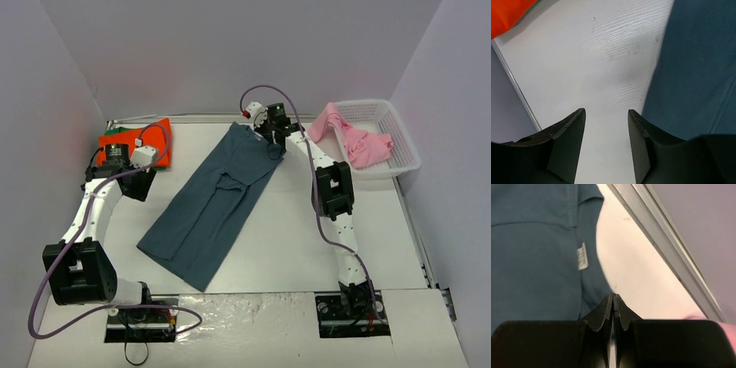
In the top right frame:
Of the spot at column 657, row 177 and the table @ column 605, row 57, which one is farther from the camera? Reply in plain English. Ranking the table @ column 605, row 57 and the spot at column 657, row 177 by depth, the farther comes out as the table @ column 605, row 57.
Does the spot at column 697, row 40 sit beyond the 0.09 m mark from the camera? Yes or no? Yes
